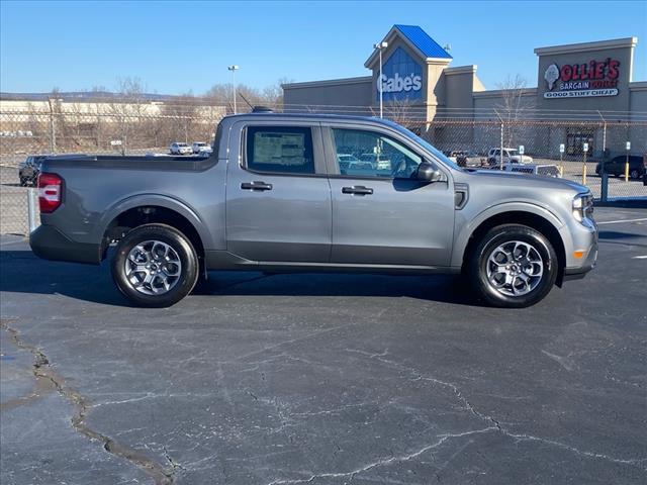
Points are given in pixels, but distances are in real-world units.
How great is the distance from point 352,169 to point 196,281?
1.98m

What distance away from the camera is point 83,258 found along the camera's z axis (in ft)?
23.7

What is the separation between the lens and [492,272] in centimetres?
709

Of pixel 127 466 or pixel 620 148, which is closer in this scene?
pixel 127 466

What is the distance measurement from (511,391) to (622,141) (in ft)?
142

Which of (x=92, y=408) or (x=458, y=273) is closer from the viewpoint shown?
(x=92, y=408)

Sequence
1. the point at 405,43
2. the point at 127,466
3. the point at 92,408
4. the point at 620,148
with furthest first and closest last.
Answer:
the point at 405,43 > the point at 620,148 > the point at 92,408 > the point at 127,466

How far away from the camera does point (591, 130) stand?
144 feet

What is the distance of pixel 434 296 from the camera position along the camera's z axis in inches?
303

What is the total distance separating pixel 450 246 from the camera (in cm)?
702

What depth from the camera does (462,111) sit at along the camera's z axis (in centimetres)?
5344

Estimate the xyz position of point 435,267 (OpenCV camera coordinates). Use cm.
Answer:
(110, 24, 709)

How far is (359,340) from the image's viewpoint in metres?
6.11

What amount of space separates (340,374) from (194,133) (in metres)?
16.1

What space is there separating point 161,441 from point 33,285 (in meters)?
4.76

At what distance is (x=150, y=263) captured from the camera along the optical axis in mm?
7148

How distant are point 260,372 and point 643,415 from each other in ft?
8.55

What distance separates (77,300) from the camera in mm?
7547

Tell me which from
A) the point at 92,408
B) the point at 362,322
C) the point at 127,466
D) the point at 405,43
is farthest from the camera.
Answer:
the point at 405,43

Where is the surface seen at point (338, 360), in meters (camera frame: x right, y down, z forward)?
(0.11, 0.91, 5.60)

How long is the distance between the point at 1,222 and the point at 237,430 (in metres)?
12.6

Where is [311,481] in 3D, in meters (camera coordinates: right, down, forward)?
(-0.06, 1.23, 3.72)

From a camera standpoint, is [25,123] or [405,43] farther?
[405,43]
